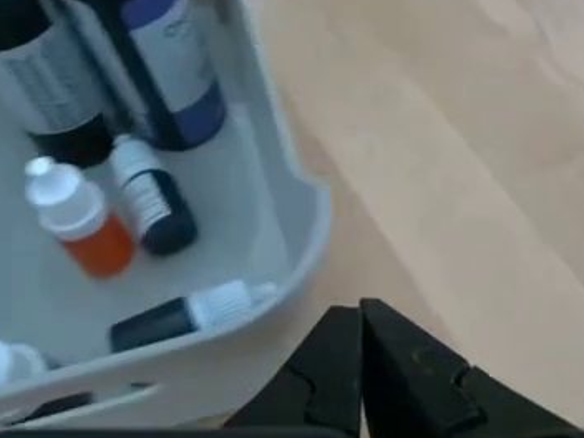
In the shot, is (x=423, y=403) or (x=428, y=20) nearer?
(x=423, y=403)

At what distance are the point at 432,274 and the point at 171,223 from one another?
3.33 inches

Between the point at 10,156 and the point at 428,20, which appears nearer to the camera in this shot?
the point at 10,156

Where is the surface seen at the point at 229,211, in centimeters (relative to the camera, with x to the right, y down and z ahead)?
(-2.2, -0.3, 18.9)

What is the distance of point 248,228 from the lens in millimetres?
185

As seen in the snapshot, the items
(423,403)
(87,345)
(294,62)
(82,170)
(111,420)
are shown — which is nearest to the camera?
(423,403)

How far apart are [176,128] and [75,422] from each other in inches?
4.01

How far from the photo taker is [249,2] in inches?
9.74

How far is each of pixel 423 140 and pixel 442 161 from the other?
0.01 meters

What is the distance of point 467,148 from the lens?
0.20 m

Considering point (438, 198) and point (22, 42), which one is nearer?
point (22, 42)

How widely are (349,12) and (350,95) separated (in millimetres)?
49

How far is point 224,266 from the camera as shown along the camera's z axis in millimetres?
179

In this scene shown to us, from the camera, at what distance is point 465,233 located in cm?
18.1

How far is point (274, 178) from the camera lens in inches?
7.16

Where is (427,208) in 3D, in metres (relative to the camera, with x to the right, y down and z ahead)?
(0.047, -0.004, 0.187)

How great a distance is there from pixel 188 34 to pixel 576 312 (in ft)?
0.48

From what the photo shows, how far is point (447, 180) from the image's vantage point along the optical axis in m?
0.19

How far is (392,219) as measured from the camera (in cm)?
18.6

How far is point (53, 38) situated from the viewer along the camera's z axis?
0.15m

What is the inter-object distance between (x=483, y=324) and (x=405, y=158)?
6.6cm

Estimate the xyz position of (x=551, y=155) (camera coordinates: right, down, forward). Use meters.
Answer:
(0.094, -0.023, 0.194)

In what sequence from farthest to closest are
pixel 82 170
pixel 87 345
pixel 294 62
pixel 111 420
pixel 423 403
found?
pixel 294 62
pixel 82 170
pixel 87 345
pixel 111 420
pixel 423 403
